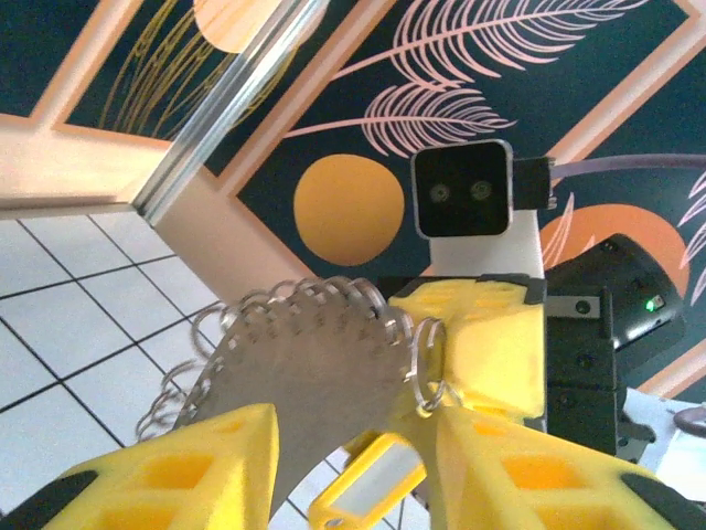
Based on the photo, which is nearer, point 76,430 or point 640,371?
point 76,430

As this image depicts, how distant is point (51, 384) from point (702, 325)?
80.7 cm

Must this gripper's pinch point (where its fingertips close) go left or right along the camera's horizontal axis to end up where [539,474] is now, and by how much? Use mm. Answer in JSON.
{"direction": "right", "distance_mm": 30}

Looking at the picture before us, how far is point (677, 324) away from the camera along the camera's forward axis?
9.34 inches

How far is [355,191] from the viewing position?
0.688 meters

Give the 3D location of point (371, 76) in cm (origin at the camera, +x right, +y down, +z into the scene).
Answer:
(3.0, -28.6, 65.2)

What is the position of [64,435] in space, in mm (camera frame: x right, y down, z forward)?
(-238, 139, 358)

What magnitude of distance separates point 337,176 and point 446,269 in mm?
504

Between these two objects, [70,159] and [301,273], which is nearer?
[70,159]

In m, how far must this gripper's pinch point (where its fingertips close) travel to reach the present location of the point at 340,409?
0.020

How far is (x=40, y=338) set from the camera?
406mm

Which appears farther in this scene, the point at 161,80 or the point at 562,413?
the point at 161,80

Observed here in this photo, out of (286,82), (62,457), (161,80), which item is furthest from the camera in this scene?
(286,82)

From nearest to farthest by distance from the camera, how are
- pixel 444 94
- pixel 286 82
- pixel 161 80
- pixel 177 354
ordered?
pixel 177 354, pixel 161 80, pixel 444 94, pixel 286 82

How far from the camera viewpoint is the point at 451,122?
0.641 metres

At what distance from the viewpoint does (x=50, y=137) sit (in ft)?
1.603

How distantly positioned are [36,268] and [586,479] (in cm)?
54.4

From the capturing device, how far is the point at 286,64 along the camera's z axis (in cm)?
67.2

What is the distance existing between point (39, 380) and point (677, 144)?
0.791 meters

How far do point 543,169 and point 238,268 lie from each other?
0.629m

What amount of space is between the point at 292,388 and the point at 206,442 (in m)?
0.048

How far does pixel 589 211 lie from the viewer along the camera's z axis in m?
0.624

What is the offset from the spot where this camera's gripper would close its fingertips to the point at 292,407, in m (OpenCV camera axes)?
(-0.017, 0.004, 0.025)

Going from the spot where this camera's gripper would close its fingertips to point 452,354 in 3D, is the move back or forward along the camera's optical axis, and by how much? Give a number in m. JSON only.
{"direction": "forward", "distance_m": 0.022}

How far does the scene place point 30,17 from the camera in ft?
1.225

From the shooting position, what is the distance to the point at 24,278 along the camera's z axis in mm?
442

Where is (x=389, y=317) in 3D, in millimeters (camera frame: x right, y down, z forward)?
(10, 13, 115)
